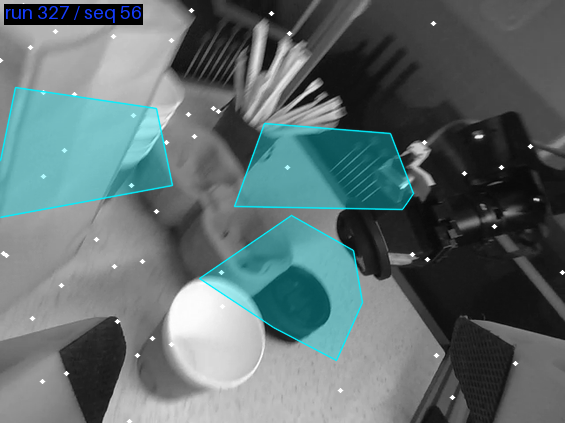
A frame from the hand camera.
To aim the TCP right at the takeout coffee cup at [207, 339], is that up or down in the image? down
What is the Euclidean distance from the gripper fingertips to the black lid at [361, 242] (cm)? 23.6
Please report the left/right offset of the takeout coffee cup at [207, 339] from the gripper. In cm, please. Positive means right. -7.4
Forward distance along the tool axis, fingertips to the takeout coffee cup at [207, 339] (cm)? 16.3
